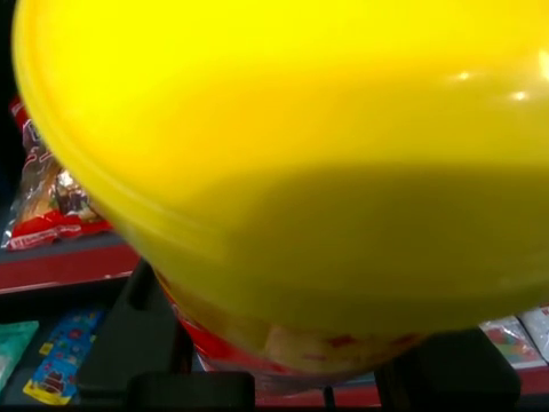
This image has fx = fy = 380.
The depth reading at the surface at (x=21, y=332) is 87 cm.
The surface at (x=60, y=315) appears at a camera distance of 91 cm.
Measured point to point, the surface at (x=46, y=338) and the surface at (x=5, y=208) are 42 cm apart.
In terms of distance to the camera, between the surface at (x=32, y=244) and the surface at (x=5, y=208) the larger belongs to the surface at (x=5, y=208).
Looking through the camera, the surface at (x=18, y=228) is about 48 cm away.
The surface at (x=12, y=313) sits 93 cm from the camera.
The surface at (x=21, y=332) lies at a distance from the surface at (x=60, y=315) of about 9 cm.
